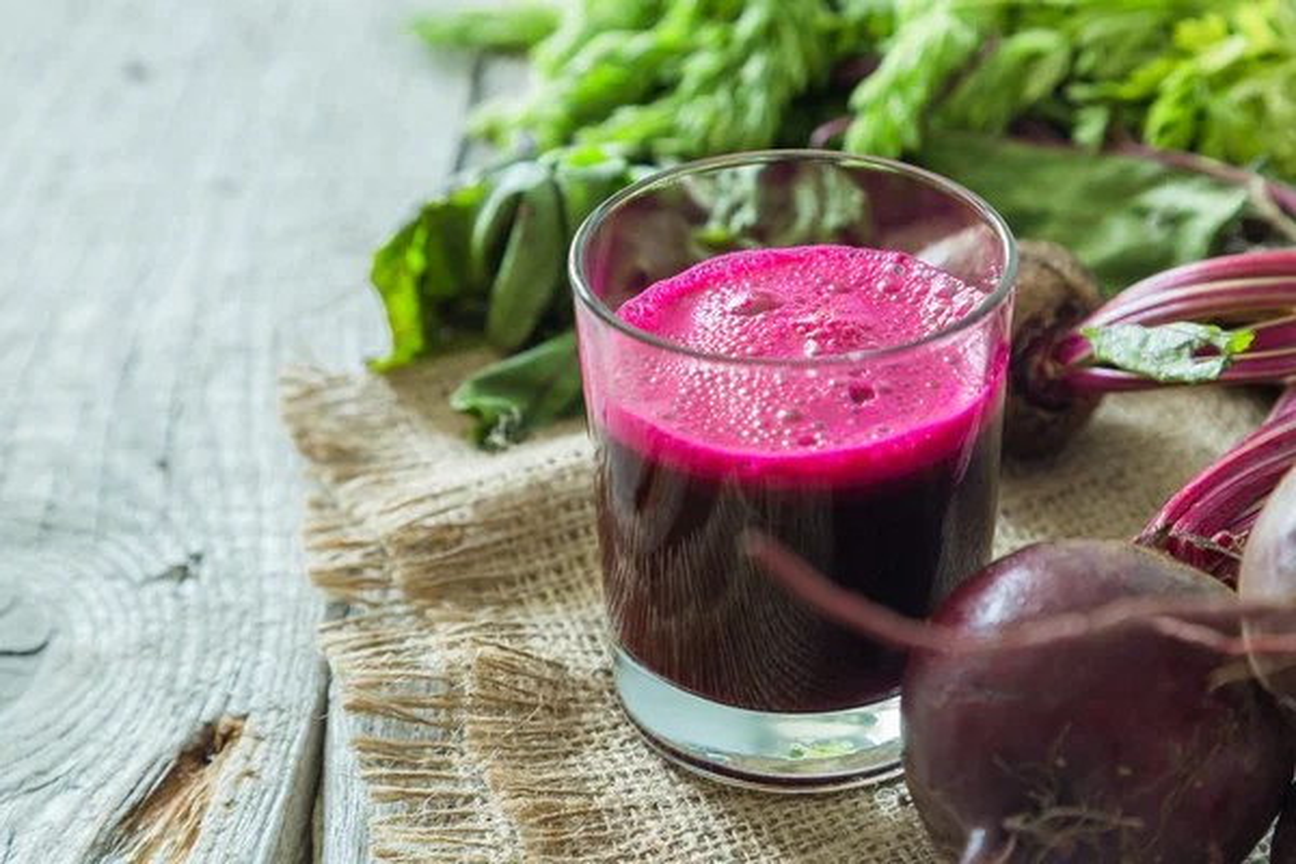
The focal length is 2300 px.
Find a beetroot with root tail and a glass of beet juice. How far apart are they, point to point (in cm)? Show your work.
Beetroot with root tail: pixel (1091, 724), depth ~ 37.4 cm
Glass of beet juice: pixel (787, 441), depth ~ 39.5 cm
Difference in the image plane ~ 6.7 cm
Depth difference = 39.5 - 37.4 = 2.1 cm
Straight-line distance = sqrt(difference in the image plane**2 + depth difference**2) = sqrt(6.7**2 + 2.1**2) = 7.0 cm
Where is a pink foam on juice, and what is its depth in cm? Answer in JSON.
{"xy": [802, 394], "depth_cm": 39.4}
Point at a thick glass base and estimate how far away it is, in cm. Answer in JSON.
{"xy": [763, 737], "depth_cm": 43.1}
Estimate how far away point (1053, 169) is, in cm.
60.6
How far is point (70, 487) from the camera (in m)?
0.544
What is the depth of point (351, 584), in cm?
49.7
